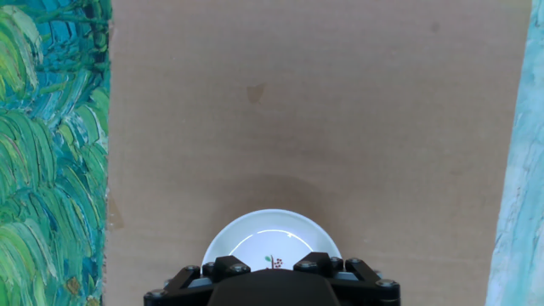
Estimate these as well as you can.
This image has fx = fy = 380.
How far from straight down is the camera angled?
approx. 7 degrees
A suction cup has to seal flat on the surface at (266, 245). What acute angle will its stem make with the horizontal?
approx. 88 degrees
